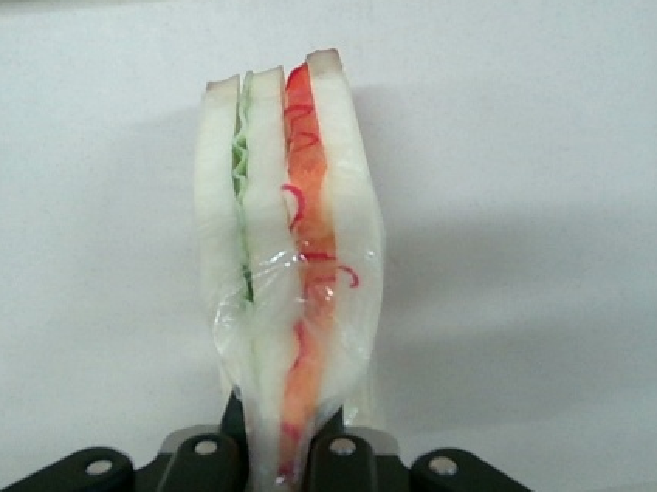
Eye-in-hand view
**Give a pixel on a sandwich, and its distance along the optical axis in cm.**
(287, 246), 14 cm

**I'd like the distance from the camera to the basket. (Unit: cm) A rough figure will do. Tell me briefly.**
I can't find the basket in this picture.

